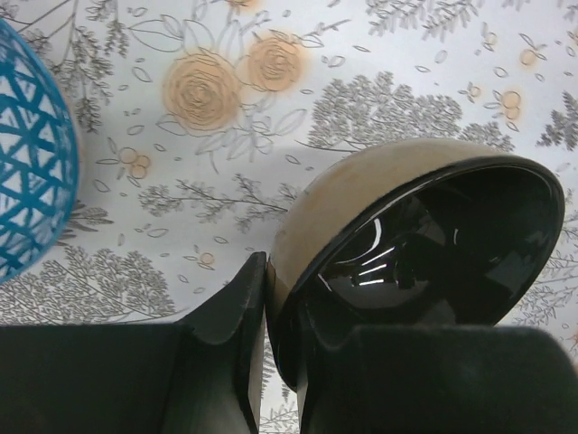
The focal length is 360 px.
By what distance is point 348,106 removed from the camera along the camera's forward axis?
19.5 centimetres

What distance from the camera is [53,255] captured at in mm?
198

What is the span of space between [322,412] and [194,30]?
0.179 metres

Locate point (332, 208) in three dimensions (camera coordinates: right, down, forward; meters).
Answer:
(0.014, -0.003, 0.096)

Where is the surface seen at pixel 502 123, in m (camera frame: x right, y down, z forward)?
(0.132, -0.058, 0.210)

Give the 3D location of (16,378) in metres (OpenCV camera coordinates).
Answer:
(-0.023, 0.014, 0.031)

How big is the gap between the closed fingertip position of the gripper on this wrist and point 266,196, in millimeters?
63

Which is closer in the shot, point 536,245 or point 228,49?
point 536,245

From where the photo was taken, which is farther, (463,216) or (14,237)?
(14,237)

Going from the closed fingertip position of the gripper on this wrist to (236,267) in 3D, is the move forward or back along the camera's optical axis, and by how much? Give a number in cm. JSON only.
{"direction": "forward", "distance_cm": 6.5}

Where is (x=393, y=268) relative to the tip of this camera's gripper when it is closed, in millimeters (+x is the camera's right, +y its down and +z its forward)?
(52, 4, 12)

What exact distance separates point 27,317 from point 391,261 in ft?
0.684

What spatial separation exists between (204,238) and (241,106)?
0.077 meters

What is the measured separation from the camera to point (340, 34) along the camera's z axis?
0.604 ft

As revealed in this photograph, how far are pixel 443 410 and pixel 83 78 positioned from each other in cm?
20.3

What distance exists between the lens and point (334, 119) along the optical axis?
19.7 cm

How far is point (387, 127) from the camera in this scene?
0.662 feet

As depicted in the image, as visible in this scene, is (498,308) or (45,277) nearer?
(498,308)

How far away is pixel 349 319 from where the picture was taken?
8.2cm

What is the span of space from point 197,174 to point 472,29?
0.561ft

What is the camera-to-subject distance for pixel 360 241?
0.518ft

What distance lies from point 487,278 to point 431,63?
122 millimetres

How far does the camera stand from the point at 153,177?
193mm

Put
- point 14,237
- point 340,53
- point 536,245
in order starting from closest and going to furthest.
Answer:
point 536,245, point 14,237, point 340,53

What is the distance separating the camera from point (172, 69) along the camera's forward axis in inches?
7.04

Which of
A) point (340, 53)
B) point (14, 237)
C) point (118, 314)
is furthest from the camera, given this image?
point (118, 314)

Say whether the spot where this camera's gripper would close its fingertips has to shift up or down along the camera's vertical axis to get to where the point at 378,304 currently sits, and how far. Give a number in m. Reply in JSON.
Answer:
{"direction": "down", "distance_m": 0.021}
